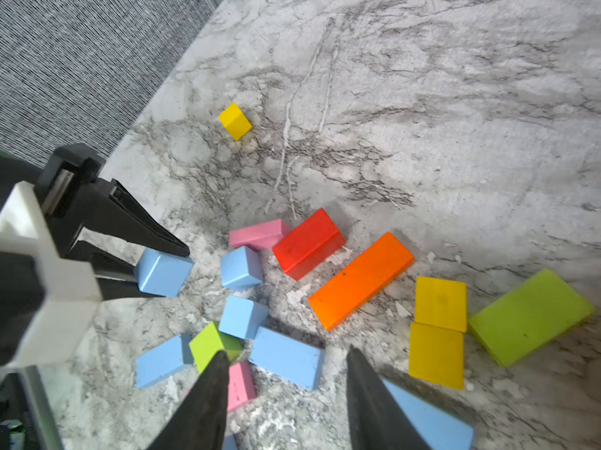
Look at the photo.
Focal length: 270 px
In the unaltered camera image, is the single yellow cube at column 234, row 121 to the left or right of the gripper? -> Left.
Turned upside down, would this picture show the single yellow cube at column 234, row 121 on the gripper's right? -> Yes.
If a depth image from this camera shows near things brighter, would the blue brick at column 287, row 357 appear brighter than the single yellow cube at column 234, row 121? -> Yes.
